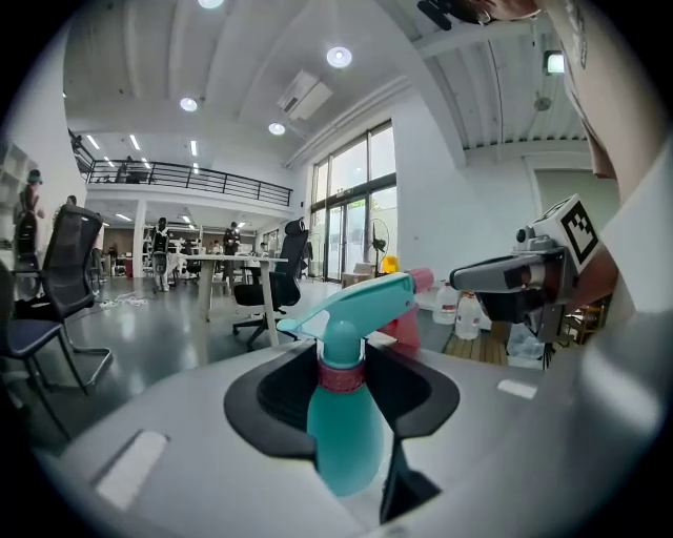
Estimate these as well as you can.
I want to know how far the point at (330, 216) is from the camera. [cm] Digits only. 467.5
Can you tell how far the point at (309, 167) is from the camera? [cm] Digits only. 509.6
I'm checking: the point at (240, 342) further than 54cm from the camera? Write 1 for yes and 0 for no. 1
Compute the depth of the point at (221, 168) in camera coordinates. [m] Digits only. 4.010
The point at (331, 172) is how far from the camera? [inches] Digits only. 182.8
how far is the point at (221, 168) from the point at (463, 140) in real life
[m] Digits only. 6.348
